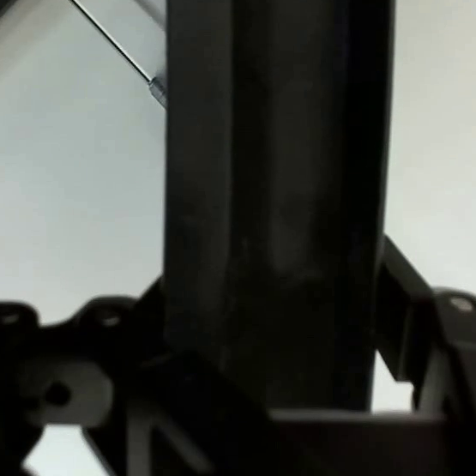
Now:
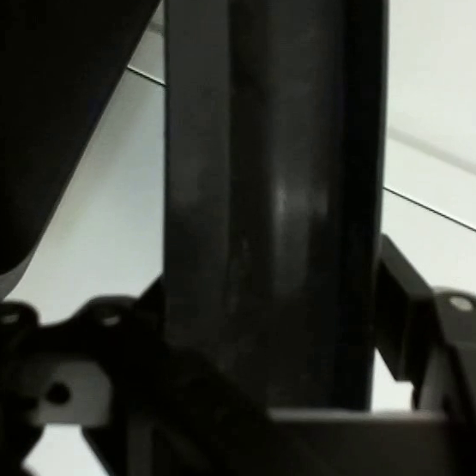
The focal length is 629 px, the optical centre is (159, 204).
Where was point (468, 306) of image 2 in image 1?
on the gripper
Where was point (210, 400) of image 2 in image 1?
on the gripper
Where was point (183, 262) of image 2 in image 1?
on the gripper
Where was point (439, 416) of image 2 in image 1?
on the gripper
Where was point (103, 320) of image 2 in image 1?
on the gripper
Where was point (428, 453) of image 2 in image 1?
on the gripper
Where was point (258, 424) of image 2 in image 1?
on the gripper
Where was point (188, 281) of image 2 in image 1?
on the gripper
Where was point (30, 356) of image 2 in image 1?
on the gripper
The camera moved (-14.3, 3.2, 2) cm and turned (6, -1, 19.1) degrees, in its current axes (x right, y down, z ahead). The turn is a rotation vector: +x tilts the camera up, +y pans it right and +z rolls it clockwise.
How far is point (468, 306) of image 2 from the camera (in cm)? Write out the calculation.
In image 1: it moves with the camera, so can't triangulate
Estimated depth ≈ 12.5 cm
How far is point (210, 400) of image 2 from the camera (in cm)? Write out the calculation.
In image 1: it moves with the camera, so can't triangulate
Estimated depth ≈ 9.1 cm
